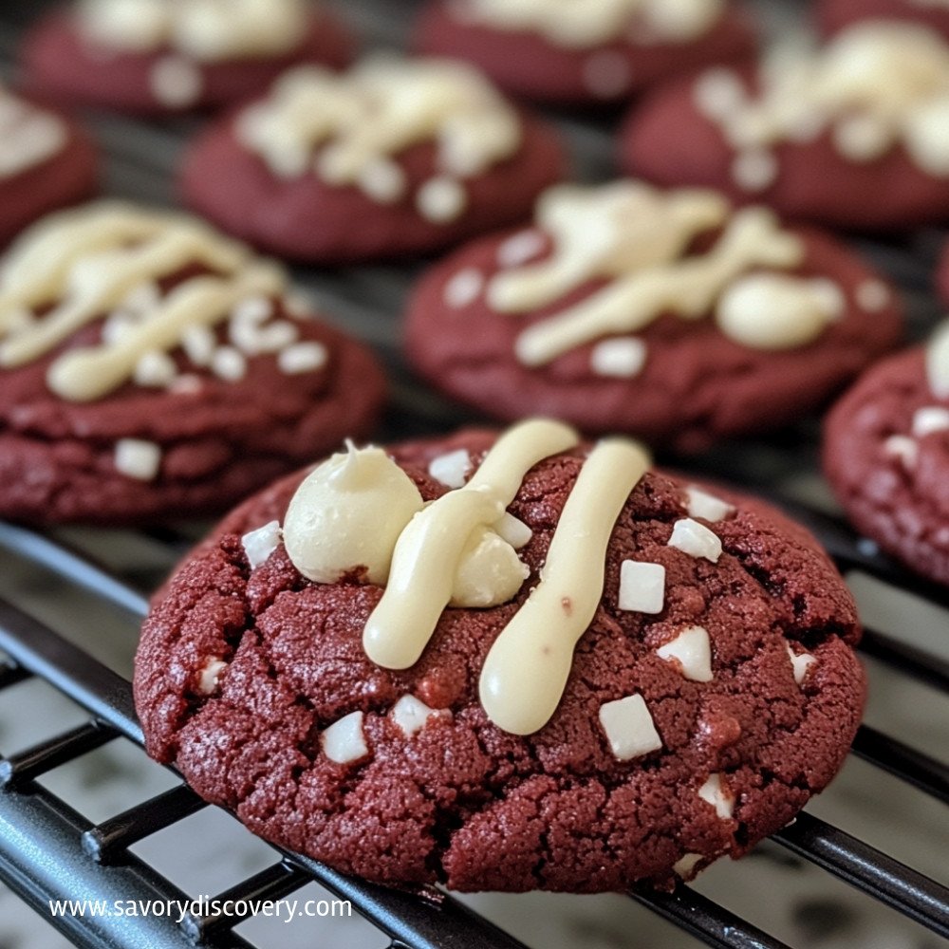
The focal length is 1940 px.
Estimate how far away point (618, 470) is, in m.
0.21
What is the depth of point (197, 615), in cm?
20.7
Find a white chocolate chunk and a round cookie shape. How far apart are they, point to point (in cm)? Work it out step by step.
White chocolate chunk: pixel (349, 515), depth ≈ 19.9 cm
Round cookie shape: pixel (425, 731), depth ≈ 19.5 cm
Offset in the image plane ≈ 2.3 cm
Depth offset = 19.9 - 19.5 = 0.4 cm
Straight-line distance = √(offset in the image plane² + depth offset²) = √(2.3² + 0.4²) = 2.3 cm
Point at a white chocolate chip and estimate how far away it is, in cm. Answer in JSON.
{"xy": [629, 728], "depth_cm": 19.5}
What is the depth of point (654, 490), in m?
0.22
